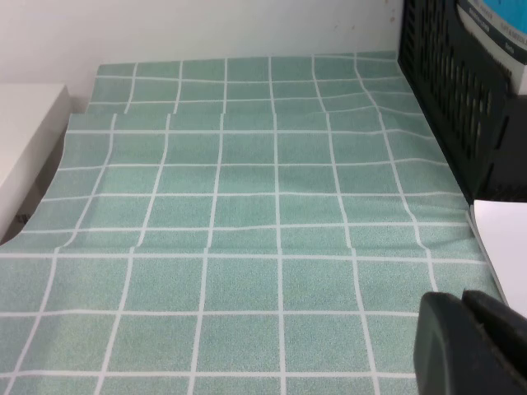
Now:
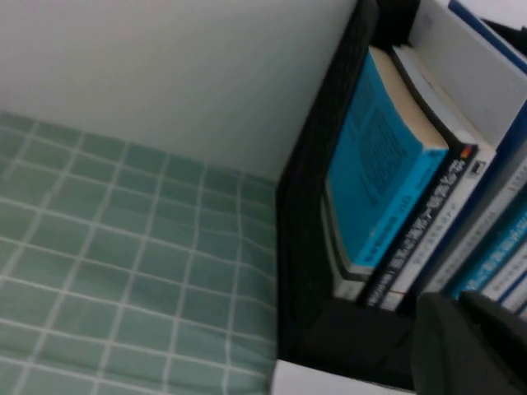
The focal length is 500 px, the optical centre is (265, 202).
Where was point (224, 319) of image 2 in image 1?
[391, 185]
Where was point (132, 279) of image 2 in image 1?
[277, 171]
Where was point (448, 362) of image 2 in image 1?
on the gripper
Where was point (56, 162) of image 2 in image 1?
[166, 94]
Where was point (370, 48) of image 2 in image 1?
out of view
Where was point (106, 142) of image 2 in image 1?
[206, 66]
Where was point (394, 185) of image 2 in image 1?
out of view
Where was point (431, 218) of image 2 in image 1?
out of view
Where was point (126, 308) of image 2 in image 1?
[282, 195]
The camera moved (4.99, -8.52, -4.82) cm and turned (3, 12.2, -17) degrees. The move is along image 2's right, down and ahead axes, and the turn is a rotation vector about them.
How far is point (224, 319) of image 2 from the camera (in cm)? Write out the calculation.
In image 1: (391, 185)
Lens distortion: small
Corrected for the turn = (391, 185) rotated by (-3, -12.2, 17) degrees = (279, 232)
Shift in y = 232 − 319 = -87 px
Pixels from centre = 232 − 202 = 30 px
Depth = (focal length × move down − pixels from centre × move ahead) ÷ shift = (500 × (-8.52) − 30 × (-4.82)) ÷ (-87) = (-4260 − (-144.6)) ÷ (-87) = -4115.4 ÷ (-87) = 47.3 cm
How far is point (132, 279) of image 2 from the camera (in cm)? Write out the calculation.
In image 1: (277, 171)
Lens distortion: small
Corrected for the turn = (277, 171) rotated by (-3, -12.2, 17) degrees = (176, 186)
Shift in y = 186 − 279 = -93 px
Pixels from centre = 186 − 202 = -16 px
Depth = (focal length × move down − pixels from centre × move ahead) ÷ shift = (500 × (-8.52) − (-16) × (-4.82)) ÷ (-93) = (-4260 − 77.12) ÷ (-93) = -4337.12 ÷ (-93) = 46.6 cm
